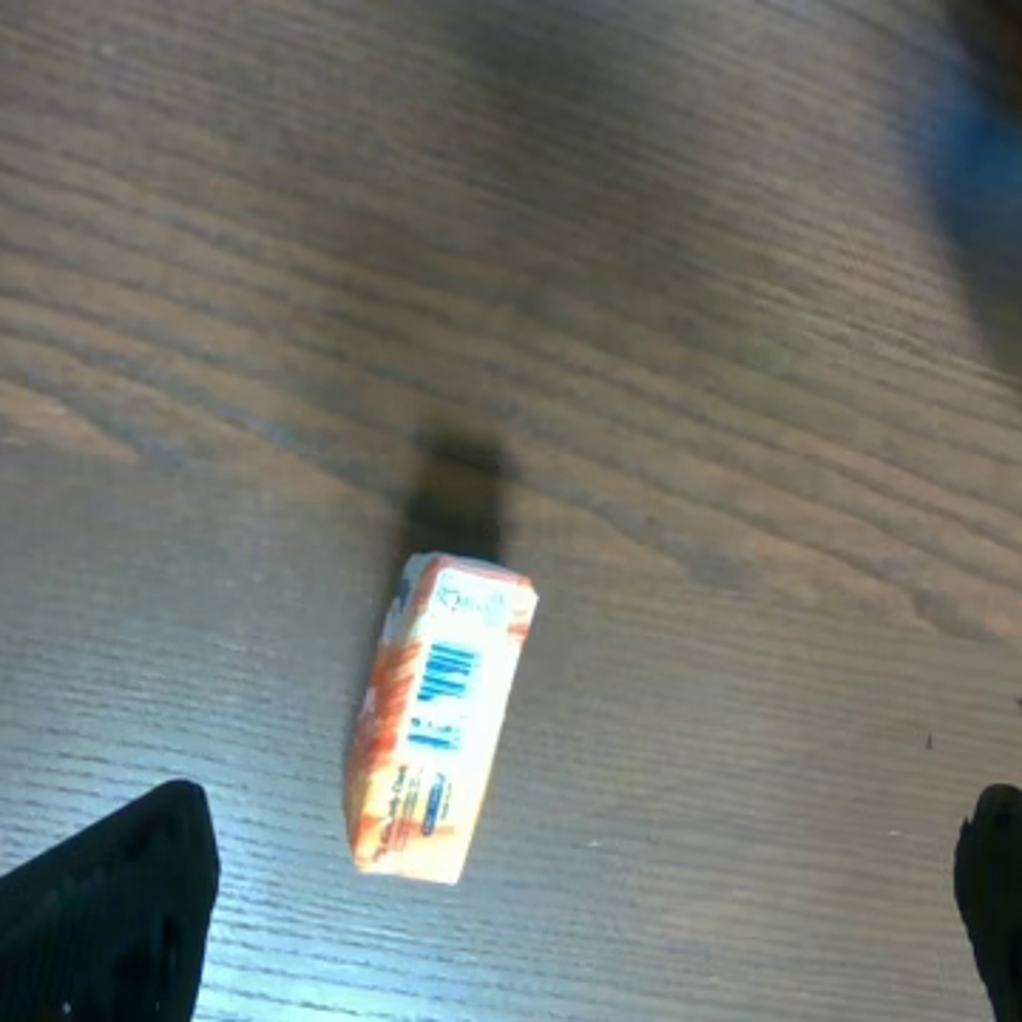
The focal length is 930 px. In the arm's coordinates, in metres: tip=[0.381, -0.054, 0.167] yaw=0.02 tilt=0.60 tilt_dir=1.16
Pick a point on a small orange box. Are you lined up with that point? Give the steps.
Small orange box: pixel (464, 608)
Going straight down, the gripper lands at: (431, 698)
Offset right in the image ≈ 0.006 m
Offset up in the image ≈ 0.020 m
Image right, in the arm's axes = (cos(yaw), sin(yaw)) = (cos(0.02), sin(0.02)) = (1.000, 0.020)
Image up, in the arm's axes = (-sin(yaw), cos(yaw)) = (-0.020, 1.000)
Move = offset right × image right + offset up × image up = 0.006 × (1.000, 0.020) + 0.020 × (-0.020, 1.000) = (0.006, 0.020) m
New position = tip + move = (0.381, -0.054) + (0.006, 0.020) = (0.387, -0.034) m
Length of the move = √(0.006² + 0.020²) = 0.021 m
Lined up (within 0.02 m)? 0.021 ≥ 0.02, so no
